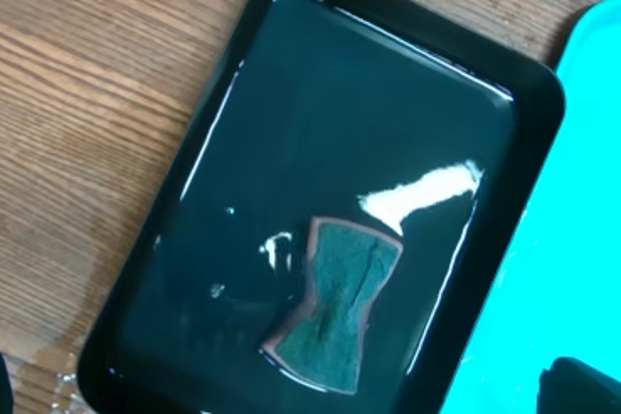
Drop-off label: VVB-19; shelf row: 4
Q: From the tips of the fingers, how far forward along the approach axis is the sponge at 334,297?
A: 6.9 in
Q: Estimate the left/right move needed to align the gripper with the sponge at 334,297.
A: 1.3 in to the right
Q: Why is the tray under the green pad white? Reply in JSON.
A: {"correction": "The tray is black, not white."}
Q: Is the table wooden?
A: Yes, the table has a visible wood grain.
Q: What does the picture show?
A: A green sponge-like pad with a pinkish edge, narrow in the middle, lies in a wet black tray on a wooden table, next to a bright turquoise object.
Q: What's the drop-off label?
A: VVB-19
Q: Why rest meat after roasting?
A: Resting lets the juices settle so that less runs out when the meat is cut.
